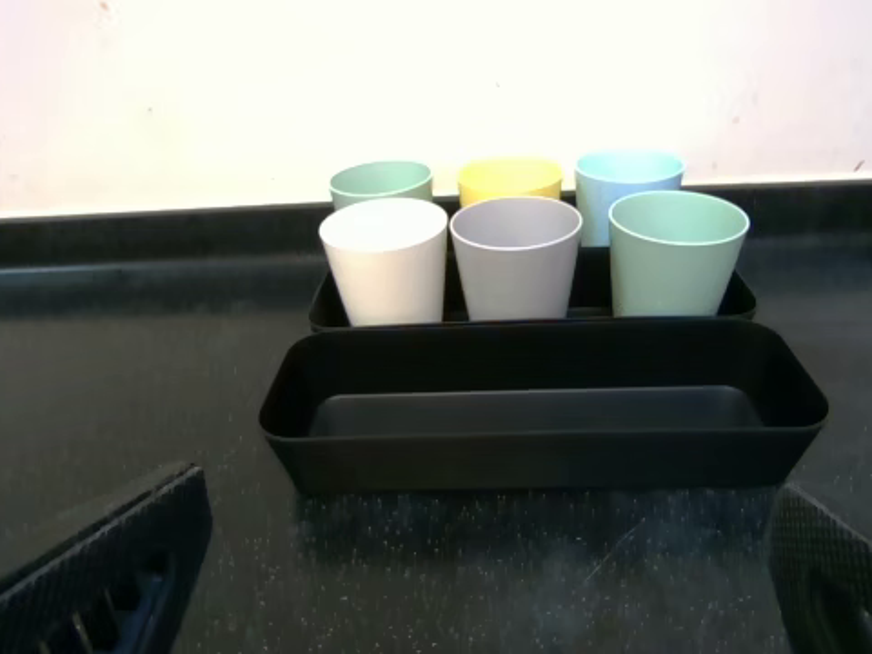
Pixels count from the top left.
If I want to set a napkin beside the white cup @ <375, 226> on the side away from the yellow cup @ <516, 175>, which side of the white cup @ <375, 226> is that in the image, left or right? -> left
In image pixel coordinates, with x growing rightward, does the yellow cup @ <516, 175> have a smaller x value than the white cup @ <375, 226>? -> no
